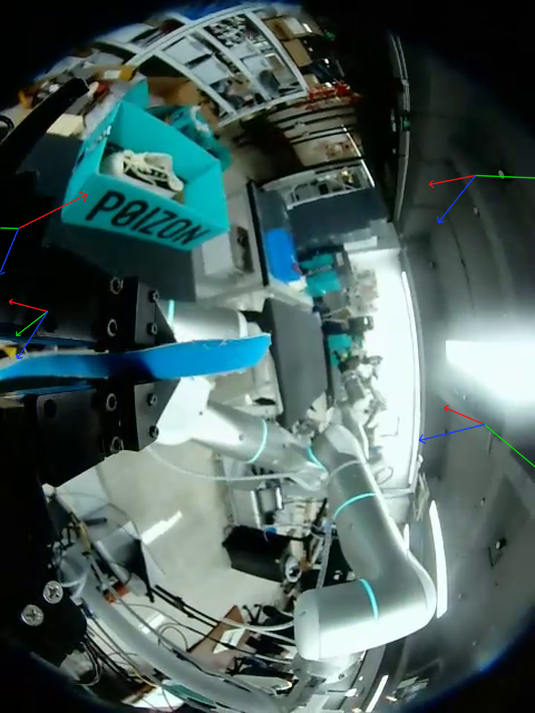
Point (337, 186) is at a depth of 2.94 meters.
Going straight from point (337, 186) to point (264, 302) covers 3.38 meters.
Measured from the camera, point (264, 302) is 1.19 meters away.
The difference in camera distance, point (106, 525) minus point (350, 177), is -2.26 meters.
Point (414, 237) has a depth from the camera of 4.25 meters.
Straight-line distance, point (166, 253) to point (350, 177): 4.16 meters.
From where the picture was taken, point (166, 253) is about 0.55 meters away.
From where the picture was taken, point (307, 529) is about 1.69 meters away.
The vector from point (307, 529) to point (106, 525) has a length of 1.69 meters.
